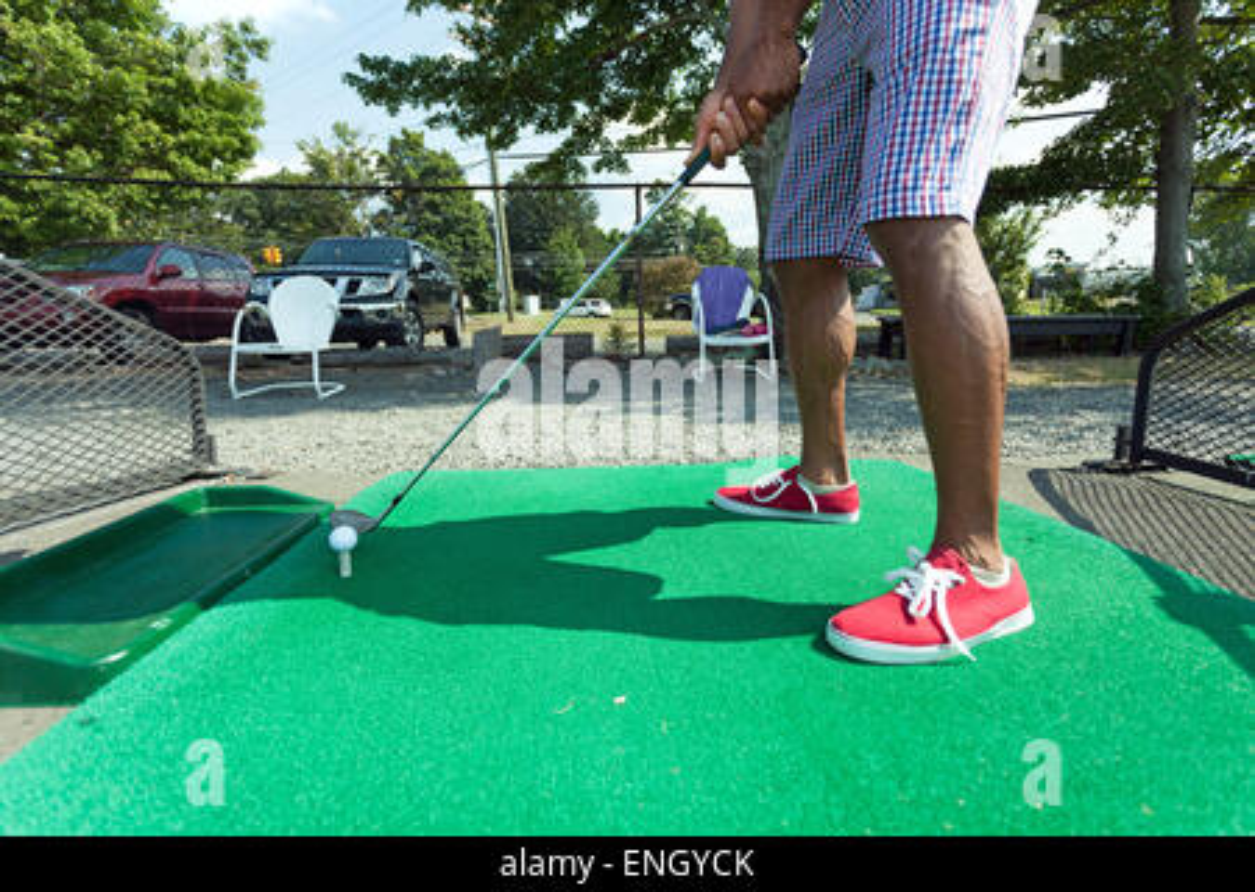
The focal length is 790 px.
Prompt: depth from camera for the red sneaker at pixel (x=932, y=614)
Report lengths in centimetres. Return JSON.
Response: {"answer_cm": 95.9}

